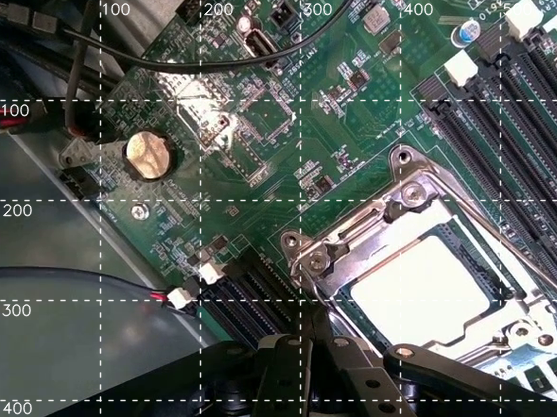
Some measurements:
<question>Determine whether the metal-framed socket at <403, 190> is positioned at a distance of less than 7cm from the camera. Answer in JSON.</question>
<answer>{"value": false}</answer>
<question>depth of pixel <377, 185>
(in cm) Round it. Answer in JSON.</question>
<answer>{"value_cm": 15}</answer>
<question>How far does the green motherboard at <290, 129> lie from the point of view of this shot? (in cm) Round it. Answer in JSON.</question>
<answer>{"value_cm": 15}</answer>
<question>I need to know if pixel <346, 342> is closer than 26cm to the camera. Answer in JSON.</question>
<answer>{"value": true}</answer>
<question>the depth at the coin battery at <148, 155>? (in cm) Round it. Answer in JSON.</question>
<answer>{"value_cm": 16}</answer>
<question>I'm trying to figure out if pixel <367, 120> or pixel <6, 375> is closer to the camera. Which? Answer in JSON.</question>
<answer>{"value": "pixel <6, 375>"}</answer>
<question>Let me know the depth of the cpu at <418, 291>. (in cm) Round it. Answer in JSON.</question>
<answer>{"value_cm": 15}</answer>
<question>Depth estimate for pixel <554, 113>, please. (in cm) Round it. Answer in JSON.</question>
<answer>{"value_cm": 12}</answer>
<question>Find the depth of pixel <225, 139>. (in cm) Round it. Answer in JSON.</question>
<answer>{"value_cm": 15}</answer>
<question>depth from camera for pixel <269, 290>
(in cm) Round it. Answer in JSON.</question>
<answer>{"value_cm": 17}</answer>
